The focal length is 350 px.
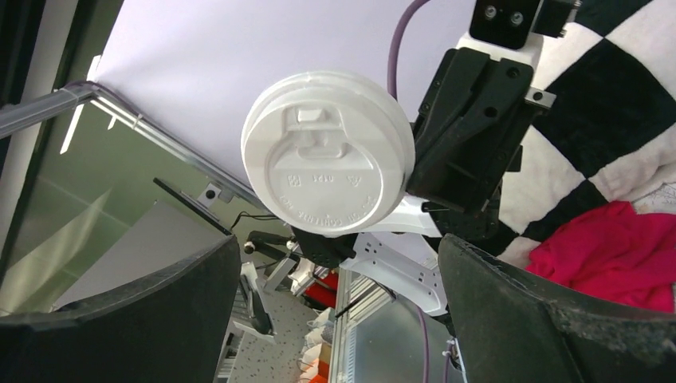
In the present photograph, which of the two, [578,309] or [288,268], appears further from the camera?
[288,268]

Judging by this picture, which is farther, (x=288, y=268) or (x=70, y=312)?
(x=288, y=268)

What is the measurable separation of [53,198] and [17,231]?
59.3cm

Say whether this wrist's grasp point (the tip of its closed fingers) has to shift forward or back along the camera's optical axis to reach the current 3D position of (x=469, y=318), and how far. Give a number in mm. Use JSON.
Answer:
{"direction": "back", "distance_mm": 39}

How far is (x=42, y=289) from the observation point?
11.294 ft

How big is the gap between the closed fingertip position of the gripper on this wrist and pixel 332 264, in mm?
401

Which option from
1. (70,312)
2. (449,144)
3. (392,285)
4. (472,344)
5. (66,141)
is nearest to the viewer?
(70,312)

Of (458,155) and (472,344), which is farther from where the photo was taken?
(458,155)

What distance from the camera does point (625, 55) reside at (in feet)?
1.610

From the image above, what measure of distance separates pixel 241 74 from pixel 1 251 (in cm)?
393.2

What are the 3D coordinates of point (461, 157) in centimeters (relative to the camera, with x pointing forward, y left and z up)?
(22.4, -7.8, 2.5)

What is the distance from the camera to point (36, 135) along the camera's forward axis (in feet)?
8.260

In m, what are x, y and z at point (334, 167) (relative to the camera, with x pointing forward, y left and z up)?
(0.166, 0.003, 0.013)

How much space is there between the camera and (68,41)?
2.511m

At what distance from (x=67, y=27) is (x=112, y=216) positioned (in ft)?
4.929

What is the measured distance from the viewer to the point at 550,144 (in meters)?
0.541

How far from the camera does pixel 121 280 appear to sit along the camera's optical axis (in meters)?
2.190

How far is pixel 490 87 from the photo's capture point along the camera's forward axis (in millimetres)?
213

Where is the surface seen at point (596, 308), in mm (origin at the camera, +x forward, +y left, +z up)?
(67, -51, -22)

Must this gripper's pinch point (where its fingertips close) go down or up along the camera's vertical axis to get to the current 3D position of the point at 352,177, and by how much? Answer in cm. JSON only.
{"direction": "up", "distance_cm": 2.7}

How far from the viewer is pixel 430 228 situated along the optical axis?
38.6 cm

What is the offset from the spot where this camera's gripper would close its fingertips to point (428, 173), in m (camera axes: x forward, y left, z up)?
(0.030, -0.046, 0.030)

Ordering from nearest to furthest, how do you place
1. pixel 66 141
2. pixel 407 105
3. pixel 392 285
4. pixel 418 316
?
pixel 392 285, pixel 407 105, pixel 418 316, pixel 66 141

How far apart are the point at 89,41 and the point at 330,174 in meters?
3.309

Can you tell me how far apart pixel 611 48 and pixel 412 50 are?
0.324 m

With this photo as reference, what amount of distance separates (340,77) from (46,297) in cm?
462.7

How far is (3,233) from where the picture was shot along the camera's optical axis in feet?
9.562
